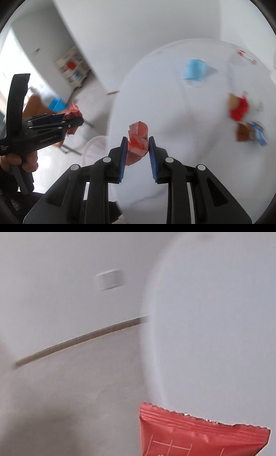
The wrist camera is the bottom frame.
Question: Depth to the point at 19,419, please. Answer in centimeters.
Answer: 117.8

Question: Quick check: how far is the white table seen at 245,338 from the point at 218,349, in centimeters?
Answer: 4.0

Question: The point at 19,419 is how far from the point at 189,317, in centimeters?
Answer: 112.4

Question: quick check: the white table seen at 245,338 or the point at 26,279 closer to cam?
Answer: white table seen at 245,338

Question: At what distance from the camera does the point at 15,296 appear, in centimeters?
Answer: 111.7

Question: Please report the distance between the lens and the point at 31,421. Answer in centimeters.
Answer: 116.1

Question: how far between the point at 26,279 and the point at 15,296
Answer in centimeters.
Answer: 9.5

